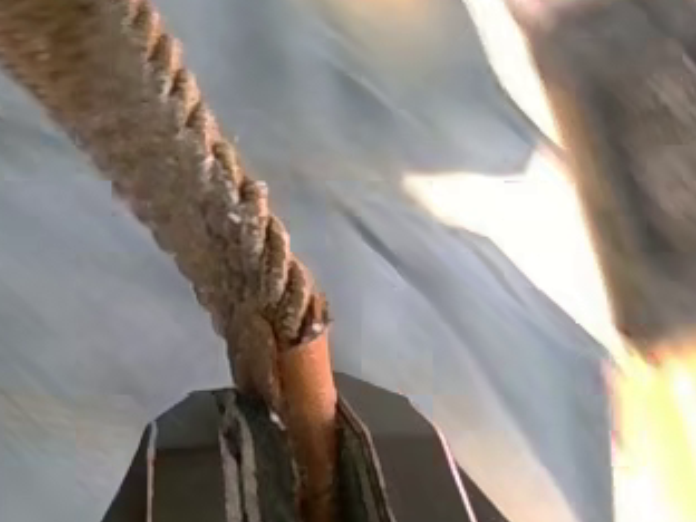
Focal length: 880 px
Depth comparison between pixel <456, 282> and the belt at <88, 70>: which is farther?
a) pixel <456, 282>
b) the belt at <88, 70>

a

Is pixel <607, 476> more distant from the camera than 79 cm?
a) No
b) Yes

a

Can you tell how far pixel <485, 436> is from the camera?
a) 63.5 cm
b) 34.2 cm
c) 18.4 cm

b

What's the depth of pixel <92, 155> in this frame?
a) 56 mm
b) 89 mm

b

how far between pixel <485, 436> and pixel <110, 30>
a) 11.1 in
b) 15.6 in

a

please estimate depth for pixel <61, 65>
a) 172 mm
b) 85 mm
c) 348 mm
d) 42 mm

b

